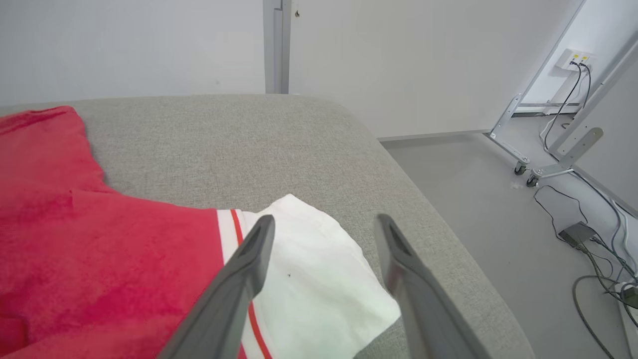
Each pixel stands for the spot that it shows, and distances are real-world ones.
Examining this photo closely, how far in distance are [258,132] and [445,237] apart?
0.242 meters

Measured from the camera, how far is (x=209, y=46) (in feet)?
1.564

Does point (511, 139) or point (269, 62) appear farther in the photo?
point (511, 139)

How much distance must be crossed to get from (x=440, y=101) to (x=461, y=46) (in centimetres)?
19.1

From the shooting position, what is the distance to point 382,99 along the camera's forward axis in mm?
787

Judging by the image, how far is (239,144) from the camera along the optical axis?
0.934 ft

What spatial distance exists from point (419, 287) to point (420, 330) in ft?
0.040

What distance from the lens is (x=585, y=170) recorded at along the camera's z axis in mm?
1112

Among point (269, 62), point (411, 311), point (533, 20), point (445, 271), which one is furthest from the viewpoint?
point (533, 20)

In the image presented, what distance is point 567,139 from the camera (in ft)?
3.782

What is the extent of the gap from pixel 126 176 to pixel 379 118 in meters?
0.751

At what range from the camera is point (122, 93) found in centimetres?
47.0

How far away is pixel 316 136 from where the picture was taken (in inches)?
13.05

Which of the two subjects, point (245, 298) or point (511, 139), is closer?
point (245, 298)

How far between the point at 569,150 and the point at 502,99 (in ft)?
1.517

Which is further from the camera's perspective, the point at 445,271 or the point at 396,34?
the point at 396,34

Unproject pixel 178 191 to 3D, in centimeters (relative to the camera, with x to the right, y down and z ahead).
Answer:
(-12.3, 1.1, 21.8)

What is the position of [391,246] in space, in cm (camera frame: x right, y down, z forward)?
(2.6, 2.3, 8.5)

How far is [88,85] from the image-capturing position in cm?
43.9

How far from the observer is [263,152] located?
0.924 feet

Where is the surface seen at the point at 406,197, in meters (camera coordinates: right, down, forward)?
(0.098, 0.021, 0.272)

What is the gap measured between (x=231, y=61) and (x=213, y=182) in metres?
0.380

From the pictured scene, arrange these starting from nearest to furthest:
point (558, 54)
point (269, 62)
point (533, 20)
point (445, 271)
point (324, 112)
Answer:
point (445, 271) → point (324, 112) → point (269, 62) → point (533, 20) → point (558, 54)
